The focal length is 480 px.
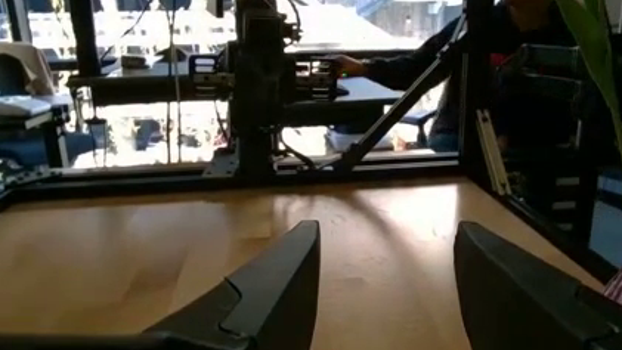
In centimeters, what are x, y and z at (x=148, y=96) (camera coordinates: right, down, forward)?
(-36.4, -17.8, 110.1)

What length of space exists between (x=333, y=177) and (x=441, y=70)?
24.7 cm

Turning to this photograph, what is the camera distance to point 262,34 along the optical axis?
24.74 inches

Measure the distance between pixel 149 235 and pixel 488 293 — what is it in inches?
23.02

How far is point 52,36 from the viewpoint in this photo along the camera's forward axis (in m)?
3.15

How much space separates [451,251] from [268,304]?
1.675ft

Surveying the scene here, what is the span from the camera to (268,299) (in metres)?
0.07

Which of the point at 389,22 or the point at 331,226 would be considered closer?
the point at 331,226

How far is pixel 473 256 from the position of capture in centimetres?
9.1

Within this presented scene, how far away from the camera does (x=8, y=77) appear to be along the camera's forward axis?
2919mm

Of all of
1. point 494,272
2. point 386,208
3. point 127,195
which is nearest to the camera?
point 494,272

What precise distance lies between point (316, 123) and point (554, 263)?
768 mm

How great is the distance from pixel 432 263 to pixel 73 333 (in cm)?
35.1

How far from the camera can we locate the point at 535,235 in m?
0.58

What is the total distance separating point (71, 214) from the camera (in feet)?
2.27

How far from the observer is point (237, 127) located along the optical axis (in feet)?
2.45

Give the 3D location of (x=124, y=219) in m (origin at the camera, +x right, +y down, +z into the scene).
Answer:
(-0.252, 0.060, 0.674)

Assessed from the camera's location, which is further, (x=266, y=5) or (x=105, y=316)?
(x=266, y=5)

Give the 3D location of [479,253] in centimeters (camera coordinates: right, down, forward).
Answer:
(3.1, 1.5, 8.7)

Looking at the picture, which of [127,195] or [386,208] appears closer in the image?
[386,208]

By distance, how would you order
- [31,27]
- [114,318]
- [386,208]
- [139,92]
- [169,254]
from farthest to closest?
[31,27], [139,92], [386,208], [169,254], [114,318]

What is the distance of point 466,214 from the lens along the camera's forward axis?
0.64m

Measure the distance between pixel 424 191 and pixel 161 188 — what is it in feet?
1.35
